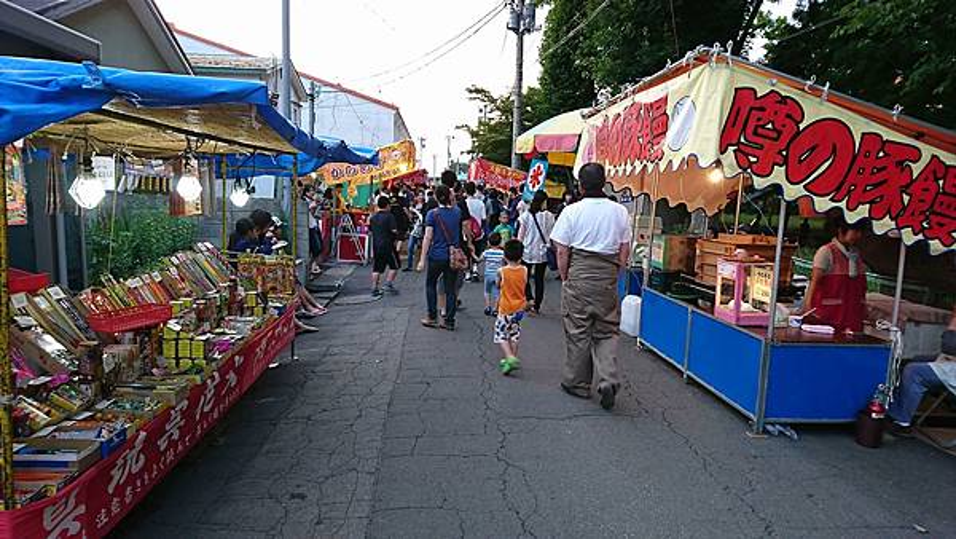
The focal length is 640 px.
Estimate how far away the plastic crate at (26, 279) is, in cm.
411.7
